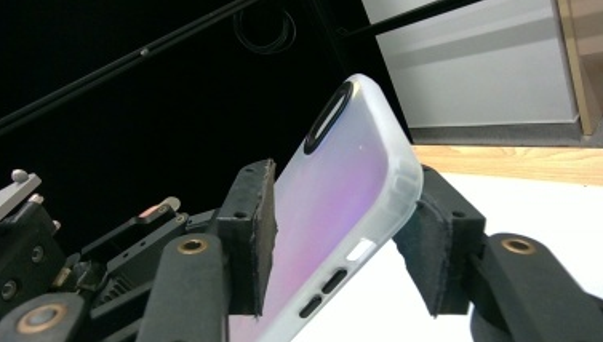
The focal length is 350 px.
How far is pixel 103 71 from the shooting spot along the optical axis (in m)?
1.077

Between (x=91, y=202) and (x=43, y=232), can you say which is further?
(x=91, y=202)

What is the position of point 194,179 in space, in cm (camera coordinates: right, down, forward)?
(-39.9, 3.2, 130.1)

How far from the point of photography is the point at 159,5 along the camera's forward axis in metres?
1.179

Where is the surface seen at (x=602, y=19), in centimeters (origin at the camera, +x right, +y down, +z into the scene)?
(93.6, -47.1, 106.1)

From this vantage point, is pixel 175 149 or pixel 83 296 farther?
pixel 175 149

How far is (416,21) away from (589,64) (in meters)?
0.663

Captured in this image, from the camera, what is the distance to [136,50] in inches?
44.51

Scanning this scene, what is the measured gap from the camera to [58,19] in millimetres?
1034

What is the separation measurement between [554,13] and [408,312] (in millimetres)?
1258

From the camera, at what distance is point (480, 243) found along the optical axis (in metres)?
0.071

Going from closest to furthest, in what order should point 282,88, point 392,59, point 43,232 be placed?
point 43,232
point 282,88
point 392,59

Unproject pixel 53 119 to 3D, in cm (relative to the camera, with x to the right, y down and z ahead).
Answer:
(-74.4, -15.6, 103.7)

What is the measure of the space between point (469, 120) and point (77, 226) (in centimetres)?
161.3

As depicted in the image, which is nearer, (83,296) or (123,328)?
(123,328)

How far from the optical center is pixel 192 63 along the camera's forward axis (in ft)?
4.146

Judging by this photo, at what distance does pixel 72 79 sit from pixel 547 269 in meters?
1.290

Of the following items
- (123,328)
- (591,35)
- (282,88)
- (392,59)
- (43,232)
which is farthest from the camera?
(392,59)

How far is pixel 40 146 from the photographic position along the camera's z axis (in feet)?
3.371

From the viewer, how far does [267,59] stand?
1.434 m

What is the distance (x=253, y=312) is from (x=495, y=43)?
60.00 inches

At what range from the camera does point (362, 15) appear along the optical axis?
1388 mm

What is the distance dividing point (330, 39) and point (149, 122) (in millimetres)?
788
